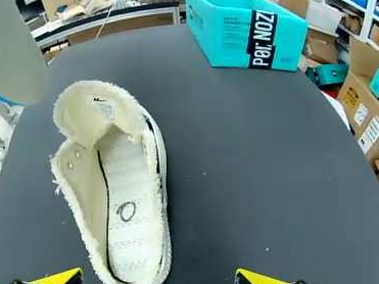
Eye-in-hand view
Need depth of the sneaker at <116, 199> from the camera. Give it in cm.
23.3cm
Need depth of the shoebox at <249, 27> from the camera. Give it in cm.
38.9cm
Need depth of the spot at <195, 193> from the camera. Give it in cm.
25.7cm
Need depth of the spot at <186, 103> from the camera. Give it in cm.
37.3cm
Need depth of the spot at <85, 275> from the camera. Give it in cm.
18.4cm
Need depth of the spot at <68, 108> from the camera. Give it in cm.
17.1cm
